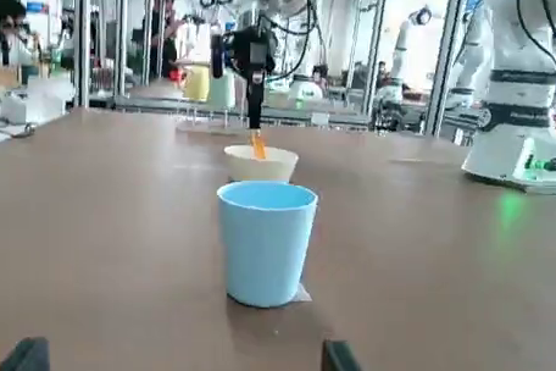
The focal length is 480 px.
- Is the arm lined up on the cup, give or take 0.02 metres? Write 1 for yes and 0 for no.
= 0
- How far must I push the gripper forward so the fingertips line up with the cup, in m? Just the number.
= 0.185
